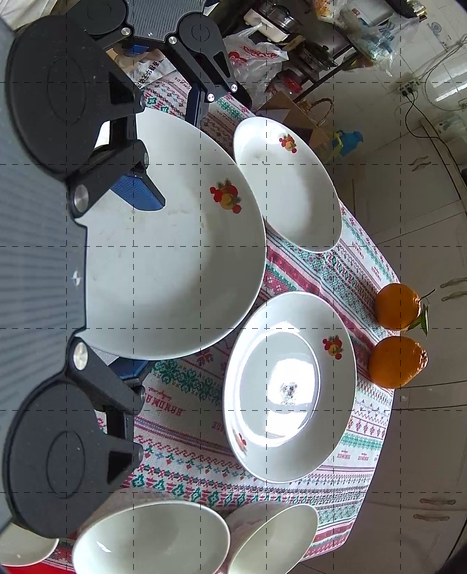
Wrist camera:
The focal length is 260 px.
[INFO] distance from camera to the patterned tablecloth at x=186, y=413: 18.5 cm
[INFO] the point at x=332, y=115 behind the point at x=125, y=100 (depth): 135.8 cm
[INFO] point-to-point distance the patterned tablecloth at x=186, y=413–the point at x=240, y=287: 10.7 cm
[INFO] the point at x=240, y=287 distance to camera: 16.3 cm
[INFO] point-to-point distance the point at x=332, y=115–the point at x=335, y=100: 11.2 cm
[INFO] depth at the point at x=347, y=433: 29.1 cm
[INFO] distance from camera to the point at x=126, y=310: 13.9 cm
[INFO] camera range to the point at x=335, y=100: 134.2 cm
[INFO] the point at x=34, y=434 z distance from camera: 3.7 cm
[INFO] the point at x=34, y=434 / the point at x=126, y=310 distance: 10.4 cm
